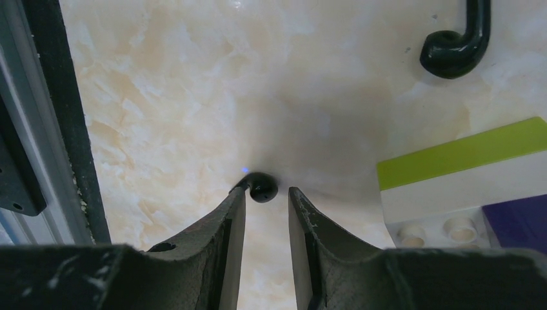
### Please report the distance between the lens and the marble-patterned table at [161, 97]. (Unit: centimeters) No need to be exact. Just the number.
14

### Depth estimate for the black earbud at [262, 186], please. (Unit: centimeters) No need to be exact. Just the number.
15

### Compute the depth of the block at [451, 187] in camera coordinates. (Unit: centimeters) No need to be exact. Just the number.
10

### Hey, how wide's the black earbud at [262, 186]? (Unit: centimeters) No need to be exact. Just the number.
2

